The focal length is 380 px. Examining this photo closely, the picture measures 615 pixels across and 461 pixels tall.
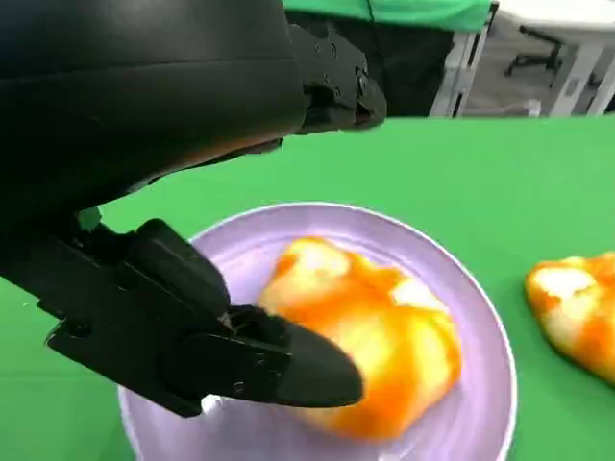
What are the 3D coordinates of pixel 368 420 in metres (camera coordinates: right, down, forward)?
(0.023, 0.078, 0.155)

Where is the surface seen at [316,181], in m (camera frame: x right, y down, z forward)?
(0.004, -0.048, 0.358)

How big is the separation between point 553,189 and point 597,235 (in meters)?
0.070

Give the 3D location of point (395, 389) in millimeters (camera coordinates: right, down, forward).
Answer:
(35, 66, 158)

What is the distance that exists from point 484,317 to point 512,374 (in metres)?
0.037

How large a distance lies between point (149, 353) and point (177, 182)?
11.26 inches

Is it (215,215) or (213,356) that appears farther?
(215,215)

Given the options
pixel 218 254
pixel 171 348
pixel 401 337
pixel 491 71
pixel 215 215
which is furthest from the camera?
pixel 491 71

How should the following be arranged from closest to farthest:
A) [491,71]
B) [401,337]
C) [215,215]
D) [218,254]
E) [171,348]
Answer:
[171,348] → [401,337] → [218,254] → [215,215] → [491,71]

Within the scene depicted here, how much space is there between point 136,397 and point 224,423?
1.64 inches

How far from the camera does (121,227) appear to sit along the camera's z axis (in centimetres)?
29.5

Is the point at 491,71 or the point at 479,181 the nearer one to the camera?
the point at 479,181

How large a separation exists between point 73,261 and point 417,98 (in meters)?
0.916

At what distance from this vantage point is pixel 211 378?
0.301 ft

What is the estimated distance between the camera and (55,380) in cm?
19.5

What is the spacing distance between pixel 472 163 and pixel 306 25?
21.57 inches

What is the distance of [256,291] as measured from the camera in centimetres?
24.2

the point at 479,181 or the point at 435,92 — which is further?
the point at 435,92

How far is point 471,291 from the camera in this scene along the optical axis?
0.225 metres

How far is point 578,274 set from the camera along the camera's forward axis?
23.0 centimetres

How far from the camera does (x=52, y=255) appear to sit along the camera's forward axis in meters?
0.073

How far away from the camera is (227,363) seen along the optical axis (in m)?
0.091

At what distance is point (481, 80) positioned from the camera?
230.3 centimetres
